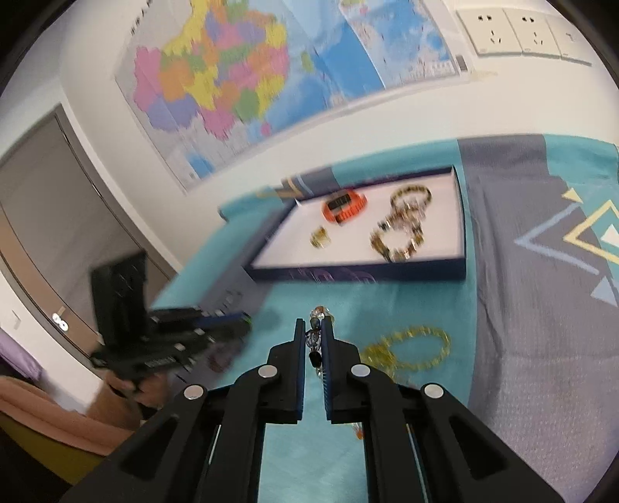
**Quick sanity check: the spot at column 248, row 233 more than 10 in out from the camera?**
Yes.

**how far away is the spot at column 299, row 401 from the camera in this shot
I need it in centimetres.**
6.9 cm, roughly.

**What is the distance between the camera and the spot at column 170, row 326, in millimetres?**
It's 222 mm away.

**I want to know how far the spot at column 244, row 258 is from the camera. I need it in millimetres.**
It's roughly 438 mm from the lens.

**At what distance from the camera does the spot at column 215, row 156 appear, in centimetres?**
I'd estimate 58.6 cm.

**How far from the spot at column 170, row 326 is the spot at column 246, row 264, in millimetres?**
About 158 mm.

